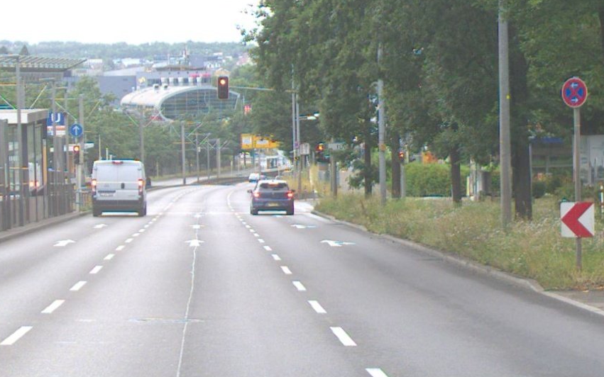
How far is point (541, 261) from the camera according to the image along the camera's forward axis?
37.0 meters

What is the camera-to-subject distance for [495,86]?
156 feet

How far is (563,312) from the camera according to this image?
28.9 m

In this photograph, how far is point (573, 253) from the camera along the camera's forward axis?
35.9 metres

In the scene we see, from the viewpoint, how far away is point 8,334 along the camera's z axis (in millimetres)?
24484

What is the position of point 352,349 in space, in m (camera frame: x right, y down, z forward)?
(0.47, 1.51, 22.85)

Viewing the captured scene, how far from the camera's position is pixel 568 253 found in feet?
118

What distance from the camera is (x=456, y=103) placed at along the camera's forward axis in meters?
58.2

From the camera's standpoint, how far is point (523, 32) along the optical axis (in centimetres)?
4401

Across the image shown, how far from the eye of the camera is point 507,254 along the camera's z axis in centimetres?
4142
